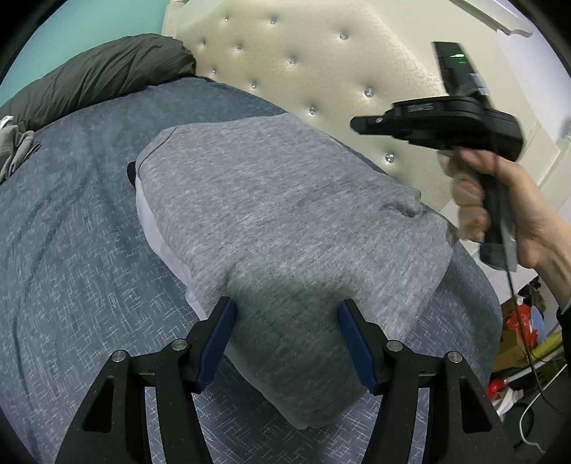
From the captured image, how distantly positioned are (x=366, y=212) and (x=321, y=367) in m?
0.122

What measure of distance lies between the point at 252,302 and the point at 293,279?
2.6 centimetres

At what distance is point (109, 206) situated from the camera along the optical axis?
8.57 inches

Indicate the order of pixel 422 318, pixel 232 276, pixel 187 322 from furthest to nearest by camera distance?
pixel 422 318 > pixel 187 322 > pixel 232 276

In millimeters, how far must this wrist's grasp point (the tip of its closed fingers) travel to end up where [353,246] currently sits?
56

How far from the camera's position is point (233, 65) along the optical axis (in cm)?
45.0

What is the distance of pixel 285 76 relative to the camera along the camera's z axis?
0.396 metres

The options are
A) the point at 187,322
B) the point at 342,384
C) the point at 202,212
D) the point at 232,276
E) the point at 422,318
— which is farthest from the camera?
the point at 422,318

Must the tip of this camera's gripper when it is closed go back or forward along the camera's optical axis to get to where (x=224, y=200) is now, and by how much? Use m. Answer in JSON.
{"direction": "forward", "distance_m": 0.025}

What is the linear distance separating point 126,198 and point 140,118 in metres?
0.274

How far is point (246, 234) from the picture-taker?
13.9 centimetres

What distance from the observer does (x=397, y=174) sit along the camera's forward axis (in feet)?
1.223

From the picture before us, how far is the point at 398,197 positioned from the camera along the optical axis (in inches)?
7.45

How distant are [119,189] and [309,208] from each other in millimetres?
269

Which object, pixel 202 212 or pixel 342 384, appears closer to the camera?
pixel 342 384

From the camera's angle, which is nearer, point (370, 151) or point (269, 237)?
point (269, 237)

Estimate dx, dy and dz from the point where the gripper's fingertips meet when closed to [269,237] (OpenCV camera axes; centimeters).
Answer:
(-1.0, -3.7, 0.8)

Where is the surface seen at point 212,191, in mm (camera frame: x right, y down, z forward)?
(-57, -39, 159)

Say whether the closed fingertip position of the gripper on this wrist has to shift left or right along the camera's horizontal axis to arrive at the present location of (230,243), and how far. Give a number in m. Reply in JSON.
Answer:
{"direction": "left", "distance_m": 0.034}

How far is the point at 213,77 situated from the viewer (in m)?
0.513

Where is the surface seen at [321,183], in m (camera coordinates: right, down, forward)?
(0.031, -0.051, 0.185)

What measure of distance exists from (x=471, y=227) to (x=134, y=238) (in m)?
0.335

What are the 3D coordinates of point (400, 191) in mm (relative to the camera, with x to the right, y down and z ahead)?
(115, -50, 196)

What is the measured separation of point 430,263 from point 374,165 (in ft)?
0.965

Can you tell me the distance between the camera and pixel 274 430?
0.127m

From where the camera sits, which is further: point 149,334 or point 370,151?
point 370,151

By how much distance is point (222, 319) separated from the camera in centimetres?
9.2
